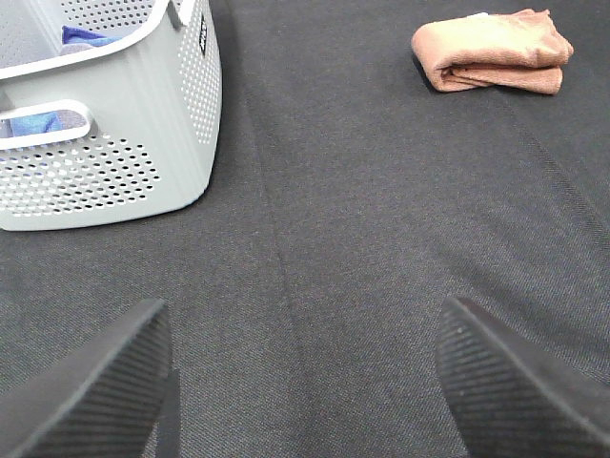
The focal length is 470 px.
camera depth of the basket near 144,161 (centimeters): 42.2
camera depth of the point at 343,261 (centimeters): 42.0
camera depth of the point at 405,81 (centimeters): 57.1
how much farther the point at 319,411 is than the point at 491,343 (centimeters): 25.2
